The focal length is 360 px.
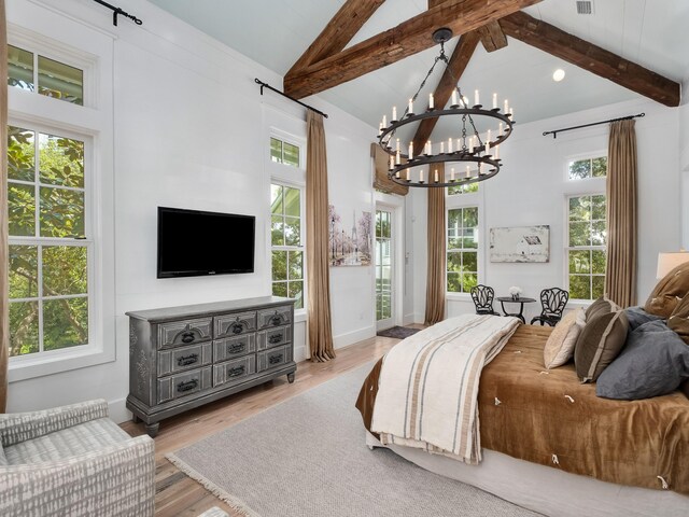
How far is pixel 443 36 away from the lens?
10.8 feet

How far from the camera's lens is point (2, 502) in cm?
121

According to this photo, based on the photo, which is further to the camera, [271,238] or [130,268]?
[271,238]

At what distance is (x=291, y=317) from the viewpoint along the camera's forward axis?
3766 mm

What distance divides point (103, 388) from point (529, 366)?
3.12m

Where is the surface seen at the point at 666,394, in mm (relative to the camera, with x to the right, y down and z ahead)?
(1541, 651, 1708)

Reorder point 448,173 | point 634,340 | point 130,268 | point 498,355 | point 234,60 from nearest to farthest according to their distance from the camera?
point 634,340 < point 498,355 < point 130,268 < point 234,60 < point 448,173

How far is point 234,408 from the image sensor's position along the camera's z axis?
3158 millimetres

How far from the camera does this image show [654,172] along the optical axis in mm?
4875

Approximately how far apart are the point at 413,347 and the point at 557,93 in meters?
4.99

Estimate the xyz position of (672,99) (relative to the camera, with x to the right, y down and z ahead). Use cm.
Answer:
(417, -202, 455)

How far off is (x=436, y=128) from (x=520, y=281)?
10.2ft

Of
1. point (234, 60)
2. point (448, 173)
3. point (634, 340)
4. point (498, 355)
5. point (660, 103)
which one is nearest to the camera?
point (634, 340)

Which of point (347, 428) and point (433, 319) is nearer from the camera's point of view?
point (347, 428)

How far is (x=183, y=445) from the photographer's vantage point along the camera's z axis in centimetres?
256

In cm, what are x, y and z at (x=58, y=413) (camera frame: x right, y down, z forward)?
(-150, 81, 188)

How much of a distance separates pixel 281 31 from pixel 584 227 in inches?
200

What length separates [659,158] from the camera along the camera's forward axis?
4.84m

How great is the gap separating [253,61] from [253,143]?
2.99ft

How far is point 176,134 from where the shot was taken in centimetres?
328

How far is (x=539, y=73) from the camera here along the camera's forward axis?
16.8ft

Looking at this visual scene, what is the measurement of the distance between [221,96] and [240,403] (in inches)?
119

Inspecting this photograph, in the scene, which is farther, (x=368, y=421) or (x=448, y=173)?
(x=448, y=173)
